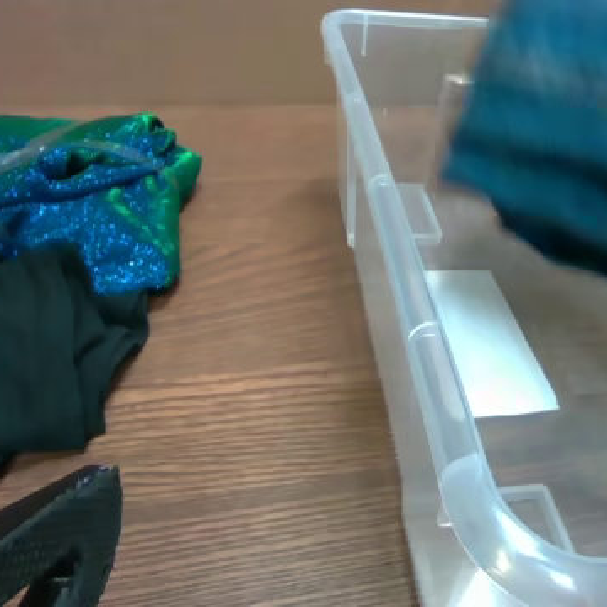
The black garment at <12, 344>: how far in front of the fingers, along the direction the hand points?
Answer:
Approx. 15.3 centimetres
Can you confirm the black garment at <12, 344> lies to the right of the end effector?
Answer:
No
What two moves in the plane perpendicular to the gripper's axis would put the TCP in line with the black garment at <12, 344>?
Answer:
17.6 centimetres left; 5.9 centimetres down
